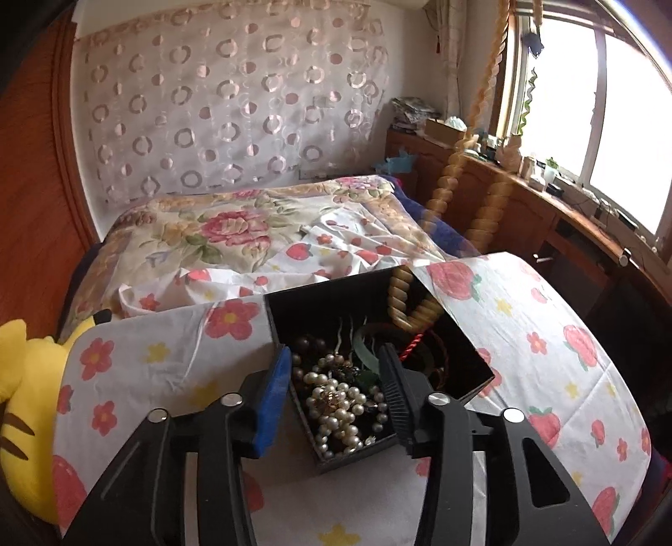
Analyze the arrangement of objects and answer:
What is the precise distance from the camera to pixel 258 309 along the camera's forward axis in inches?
9.83

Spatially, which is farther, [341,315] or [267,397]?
[341,315]

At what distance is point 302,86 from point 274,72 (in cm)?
23.8

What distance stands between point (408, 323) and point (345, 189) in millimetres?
1080

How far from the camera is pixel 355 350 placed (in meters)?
0.190

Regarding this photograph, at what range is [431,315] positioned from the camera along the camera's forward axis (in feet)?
0.657

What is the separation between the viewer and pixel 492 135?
4.509 feet

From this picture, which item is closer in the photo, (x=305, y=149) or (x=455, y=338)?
(x=455, y=338)

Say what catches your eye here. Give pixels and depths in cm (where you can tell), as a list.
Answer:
- wide window (605,109)
- bed (235,227): 88.3 cm
- cluttered wooden cabinet (517,202): 105.0 cm
- flower-print counter (546,319): 26.2 cm
- black jewelry box (319,311): 21.1 cm
- pearls (336,403): 15.1 cm

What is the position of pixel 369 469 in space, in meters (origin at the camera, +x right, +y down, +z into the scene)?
(0.024, 0.128, 0.145)

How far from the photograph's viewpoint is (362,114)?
5.496 ft

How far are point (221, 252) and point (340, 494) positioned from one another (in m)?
0.763

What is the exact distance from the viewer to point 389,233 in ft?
2.871

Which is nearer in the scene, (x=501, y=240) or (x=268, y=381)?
(x=268, y=381)

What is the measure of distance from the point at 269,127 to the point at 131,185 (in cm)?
110.2

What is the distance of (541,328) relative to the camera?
0.819ft

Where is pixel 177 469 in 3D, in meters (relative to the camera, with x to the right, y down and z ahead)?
(-0.047, 0.054, 0.051)

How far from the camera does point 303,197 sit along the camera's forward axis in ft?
3.631
